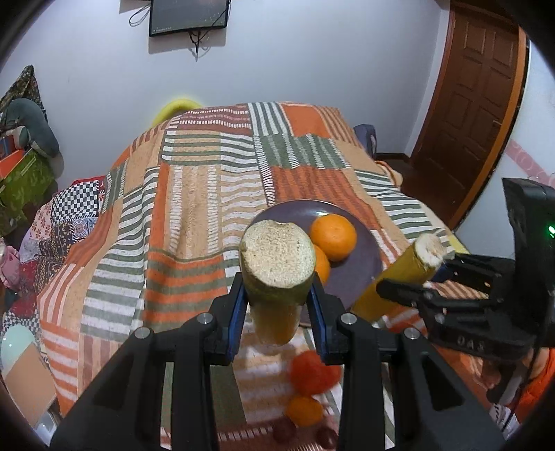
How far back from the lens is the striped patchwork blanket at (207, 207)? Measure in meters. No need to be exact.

0.34

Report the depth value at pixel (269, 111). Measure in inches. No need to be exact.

21

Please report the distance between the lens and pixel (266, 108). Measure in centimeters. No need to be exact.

55

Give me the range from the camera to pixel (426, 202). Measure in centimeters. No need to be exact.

152

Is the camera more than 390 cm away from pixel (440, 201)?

no

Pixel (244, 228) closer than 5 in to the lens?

no

